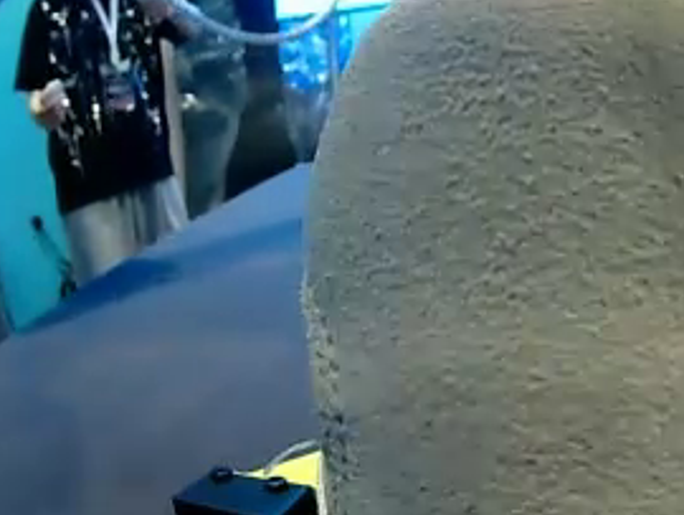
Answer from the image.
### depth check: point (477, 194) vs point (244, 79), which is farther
point (244, 79)

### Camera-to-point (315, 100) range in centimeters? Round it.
219

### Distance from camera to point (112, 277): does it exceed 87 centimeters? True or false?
false

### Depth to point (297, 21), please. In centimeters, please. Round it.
187

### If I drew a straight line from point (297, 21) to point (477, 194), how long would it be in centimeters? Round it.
202

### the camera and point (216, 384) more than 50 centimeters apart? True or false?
false

